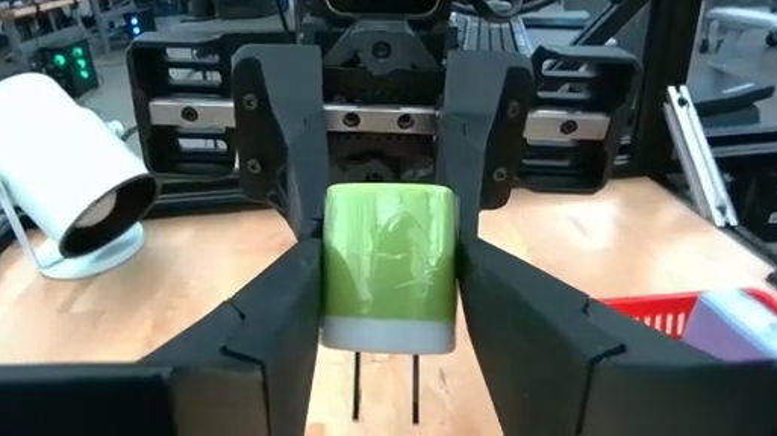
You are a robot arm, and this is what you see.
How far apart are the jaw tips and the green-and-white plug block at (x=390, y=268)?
0.4 in
